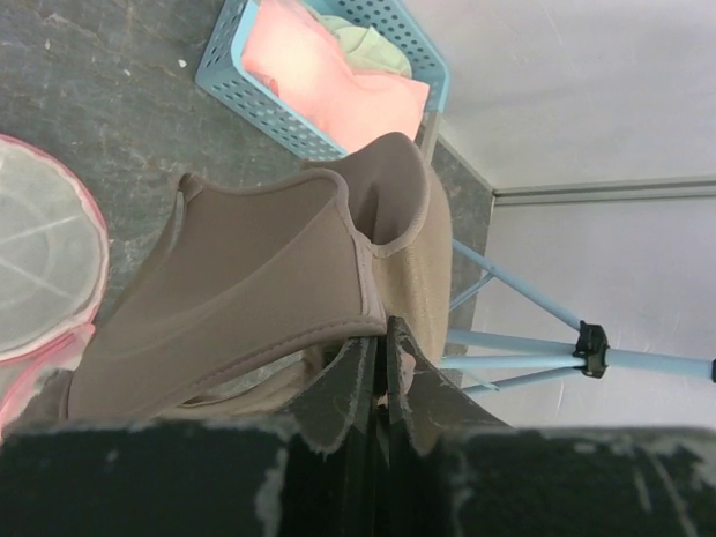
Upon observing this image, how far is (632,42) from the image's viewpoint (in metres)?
0.548

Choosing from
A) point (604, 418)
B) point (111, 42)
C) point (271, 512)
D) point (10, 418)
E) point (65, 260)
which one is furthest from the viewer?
point (604, 418)

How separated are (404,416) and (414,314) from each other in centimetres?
8.1

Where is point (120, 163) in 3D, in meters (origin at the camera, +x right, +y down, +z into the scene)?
(-0.202, -0.090, 0.436)

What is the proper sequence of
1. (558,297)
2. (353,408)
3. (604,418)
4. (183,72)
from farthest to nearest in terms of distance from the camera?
(558,297)
(604,418)
(183,72)
(353,408)

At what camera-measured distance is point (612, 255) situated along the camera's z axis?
0.828 m

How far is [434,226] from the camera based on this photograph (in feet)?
0.552

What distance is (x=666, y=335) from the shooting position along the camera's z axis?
0.740 metres

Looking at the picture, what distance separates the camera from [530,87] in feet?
2.190

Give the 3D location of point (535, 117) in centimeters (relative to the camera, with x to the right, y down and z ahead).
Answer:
(26.6, -22.6, 73.0)

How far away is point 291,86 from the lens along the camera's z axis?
499 mm

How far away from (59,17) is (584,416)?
826 millimetres

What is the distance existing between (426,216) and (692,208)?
806 mm

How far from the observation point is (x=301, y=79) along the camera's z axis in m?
0.507

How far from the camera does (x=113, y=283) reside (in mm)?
437

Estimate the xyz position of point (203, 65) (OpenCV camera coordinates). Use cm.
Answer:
(-14.4, -19.0, 47.4)

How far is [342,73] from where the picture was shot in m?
0.573

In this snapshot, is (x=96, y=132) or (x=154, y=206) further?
(x=154, y=206)

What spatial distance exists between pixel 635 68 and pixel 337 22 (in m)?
0.364

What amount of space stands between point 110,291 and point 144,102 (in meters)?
0.169

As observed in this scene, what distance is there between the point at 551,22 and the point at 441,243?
0.501m

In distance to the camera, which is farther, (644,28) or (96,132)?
(644,28)
